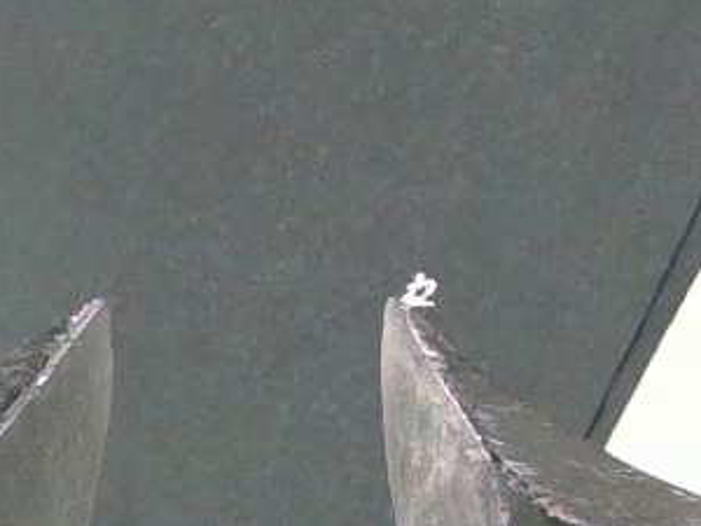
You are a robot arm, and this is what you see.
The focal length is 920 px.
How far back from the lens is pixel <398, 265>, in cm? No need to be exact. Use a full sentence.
In camera coordinates, pixel <398, 265> has a depth of 31 cm.
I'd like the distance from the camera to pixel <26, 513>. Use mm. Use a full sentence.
The distance from the camera to pixel <26, 513> is 99 mm.
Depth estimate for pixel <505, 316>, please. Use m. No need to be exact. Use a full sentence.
Pixel <505, 316> has a depth from the camera of 0.30 m.
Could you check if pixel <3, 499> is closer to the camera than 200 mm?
yep
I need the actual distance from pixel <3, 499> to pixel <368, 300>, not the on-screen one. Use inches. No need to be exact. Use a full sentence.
The distance from pixel <3, 499> to pixel <368, 300> is 9 in.
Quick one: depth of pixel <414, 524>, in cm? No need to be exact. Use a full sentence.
The camera is separated from pixel <414, 524> by 11 cm.
